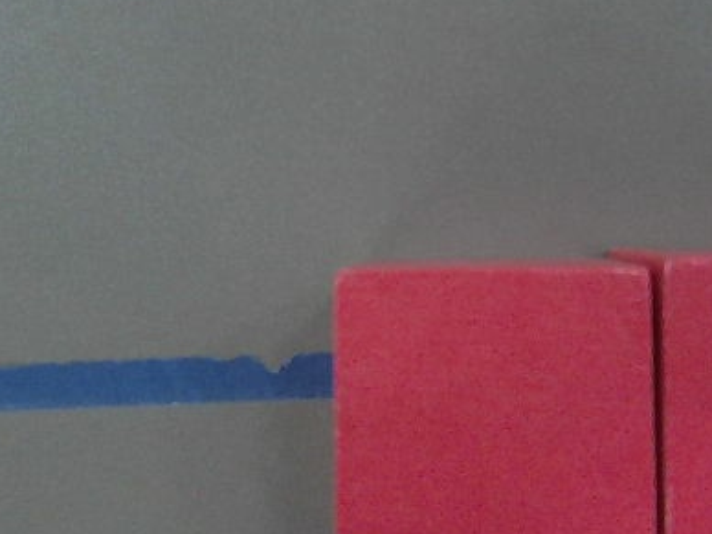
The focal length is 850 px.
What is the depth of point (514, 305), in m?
0.14
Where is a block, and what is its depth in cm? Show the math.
Pixel: (496, 380)
Edge pixels: (336, 425), (651, 420)
Size in pixels = sqrt((651 - 336)^2 + (425 - 420)^2) = 315 px
Physical size: about 5.0 cm
Distance = focal length * physical size / size in pixels = 850 * 5.0 / 315 = 13.5 cm
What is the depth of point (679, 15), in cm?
18.7
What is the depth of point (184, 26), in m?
0.19
